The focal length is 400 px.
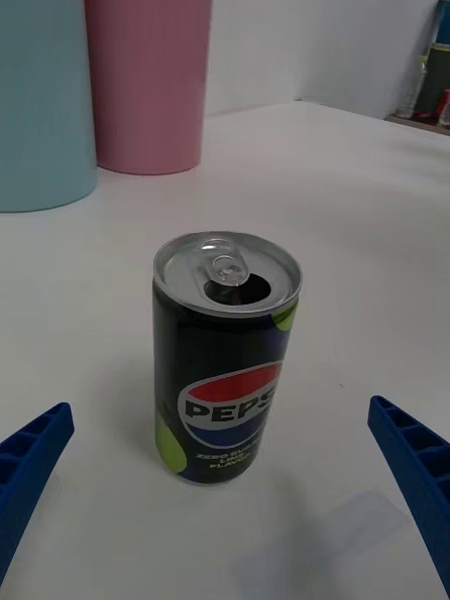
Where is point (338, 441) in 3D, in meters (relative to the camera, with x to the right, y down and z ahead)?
(0.059, 0.074, 0.206)

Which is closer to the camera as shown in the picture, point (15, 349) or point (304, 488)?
point (304, 488)

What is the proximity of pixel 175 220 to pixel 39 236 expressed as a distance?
123mm

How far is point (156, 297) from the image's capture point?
0.13 metres

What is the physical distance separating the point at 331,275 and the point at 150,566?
249 millimetres

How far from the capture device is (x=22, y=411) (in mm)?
201

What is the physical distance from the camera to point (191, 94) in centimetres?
43.8

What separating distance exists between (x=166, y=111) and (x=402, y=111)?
1.46 m

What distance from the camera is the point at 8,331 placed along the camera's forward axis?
0.25m

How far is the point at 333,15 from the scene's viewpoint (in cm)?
88.5

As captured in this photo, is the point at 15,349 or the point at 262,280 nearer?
the point at 262,280

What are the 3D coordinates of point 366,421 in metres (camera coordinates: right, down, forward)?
(0.078, 0.067, 0.218)

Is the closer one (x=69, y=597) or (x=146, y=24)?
(x=69, y=597)

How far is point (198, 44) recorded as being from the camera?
0.41m

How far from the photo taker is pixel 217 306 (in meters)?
0.12

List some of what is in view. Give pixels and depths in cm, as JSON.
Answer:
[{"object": "can", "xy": [227, 358], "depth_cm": 13.0}]

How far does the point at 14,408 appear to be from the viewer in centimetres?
20.2

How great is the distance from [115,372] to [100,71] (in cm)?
33.3
